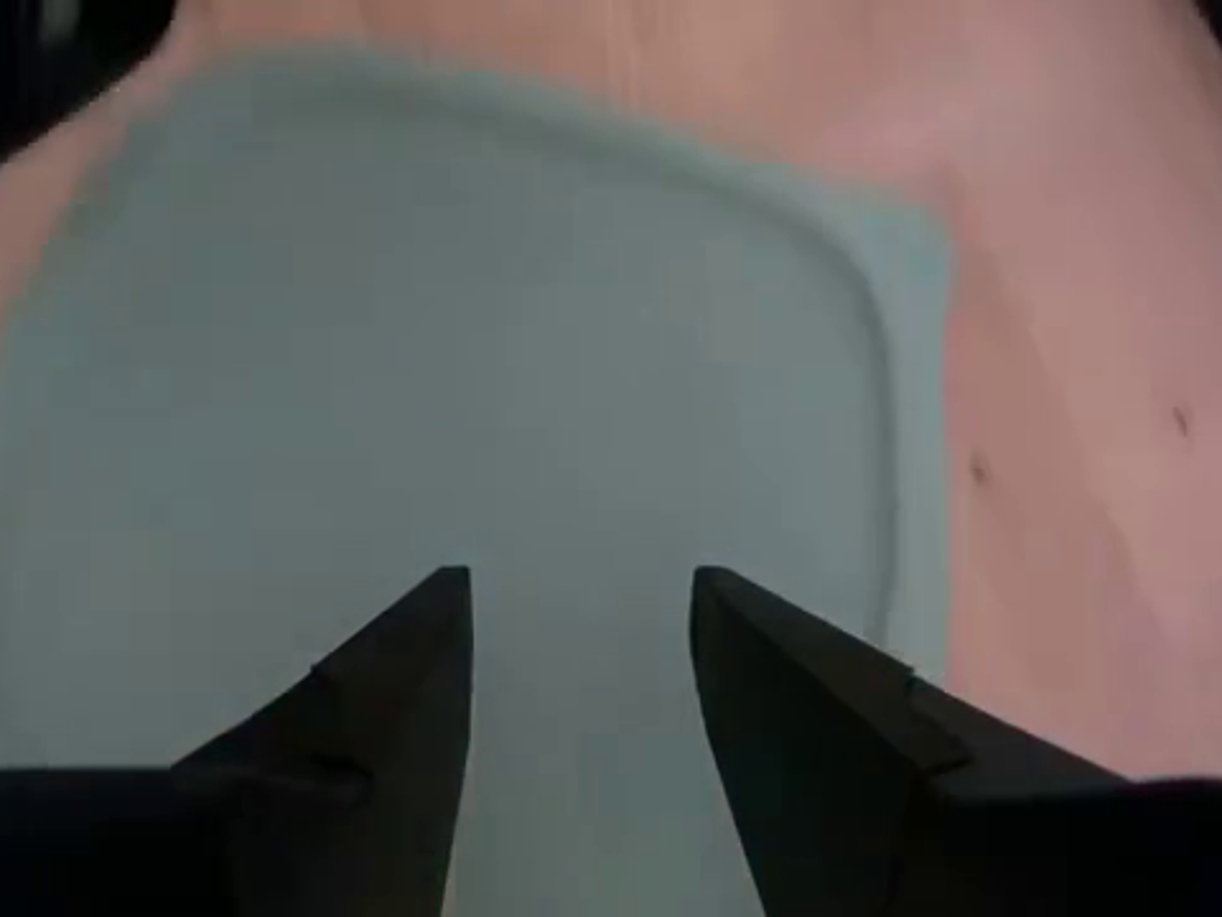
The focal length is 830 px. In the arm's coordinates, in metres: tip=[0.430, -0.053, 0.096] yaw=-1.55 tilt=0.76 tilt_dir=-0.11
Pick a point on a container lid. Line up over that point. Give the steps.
Container lid: pixel (446, 383)
Going straight down, the gripper lands at: (499, 689)
Offset right in the image ~ -0.015 m
Offset up in the image ~ 0.076 m
Image right, in the arm's axes = (cos(yaw), sin(yaw)) = (cos(-1.55), sin(-1.55)) = (0.021, -1.000)
Image up, in the arm's axes = (-sin(yaw), cos(yaw)) = (1.000, 0.021)
Move = offset right * image right + offset up * image up = -0.015 * (0.021, -1.000) + 0.076 * (1.000, 0.021) = (0.076, 0.017) m
Target = tip + move = (0.430, -0.053) + (0.076, 0.017) = (0.506, -0.036) m
Length of the move = sqrt(0.076**2 + 0.017**2) = 0.078 m
Lined up to begin with (within 0.02 m)? 0.078 >= 0.02, so no
